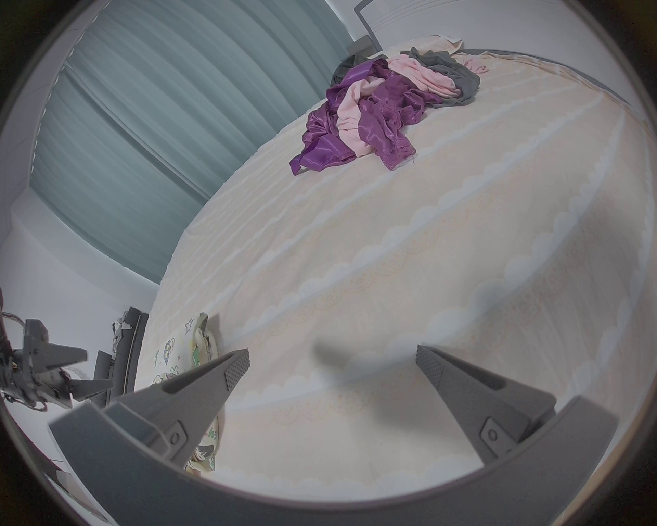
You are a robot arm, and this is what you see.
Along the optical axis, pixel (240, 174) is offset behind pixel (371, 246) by 64.6 cm.
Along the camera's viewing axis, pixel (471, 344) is 7.6 cm out.
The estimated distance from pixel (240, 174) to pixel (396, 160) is 87.9 cm.
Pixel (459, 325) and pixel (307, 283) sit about 12.5 cm from each other.
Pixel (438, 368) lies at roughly 6.5 cm from the camera.
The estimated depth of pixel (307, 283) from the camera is 16.5 cm.
